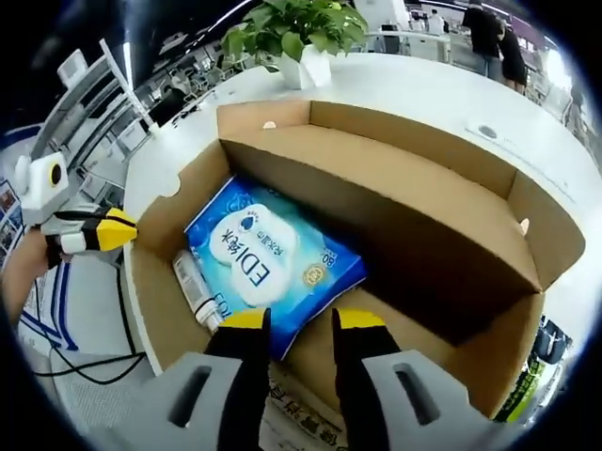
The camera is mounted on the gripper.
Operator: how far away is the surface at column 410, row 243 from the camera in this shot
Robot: About 10cm
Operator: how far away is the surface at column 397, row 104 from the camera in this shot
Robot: About 30cm
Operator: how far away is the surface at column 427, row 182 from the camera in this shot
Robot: About 11cm
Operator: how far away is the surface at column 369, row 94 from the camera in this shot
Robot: About 35cm
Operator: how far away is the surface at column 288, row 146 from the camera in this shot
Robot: About 15cm
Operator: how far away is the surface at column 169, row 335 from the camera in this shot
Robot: About 10cm
